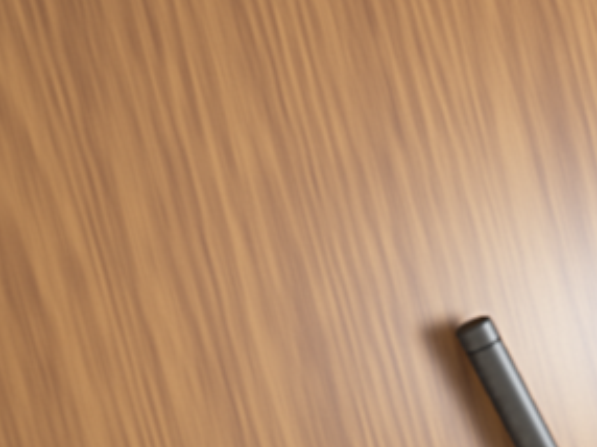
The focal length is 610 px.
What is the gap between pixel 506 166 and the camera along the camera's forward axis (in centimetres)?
23.4

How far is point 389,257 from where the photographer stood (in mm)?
211

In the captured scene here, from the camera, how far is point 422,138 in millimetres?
225

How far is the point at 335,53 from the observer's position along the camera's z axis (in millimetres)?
221

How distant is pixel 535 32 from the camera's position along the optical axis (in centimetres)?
25.1
